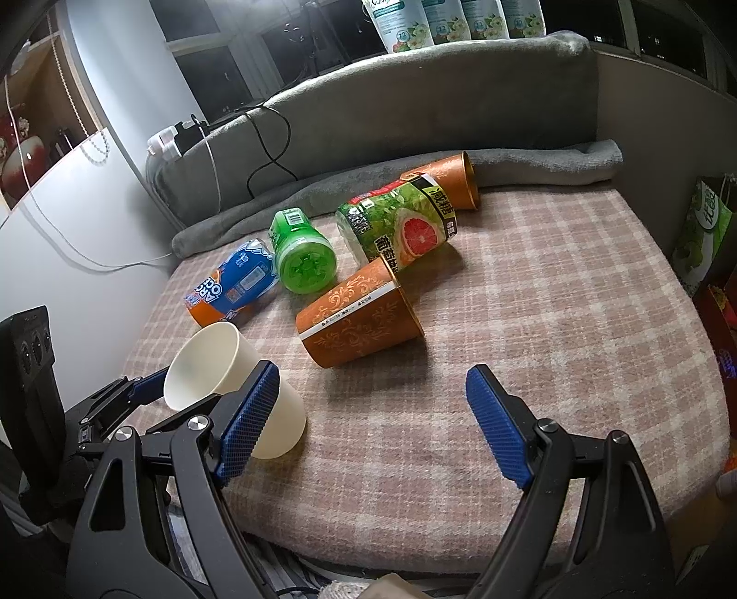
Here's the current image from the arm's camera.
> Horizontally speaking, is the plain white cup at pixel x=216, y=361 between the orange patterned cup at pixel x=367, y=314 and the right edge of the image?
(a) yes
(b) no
b
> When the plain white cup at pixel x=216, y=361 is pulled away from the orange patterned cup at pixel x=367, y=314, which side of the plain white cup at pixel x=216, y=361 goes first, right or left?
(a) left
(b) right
a
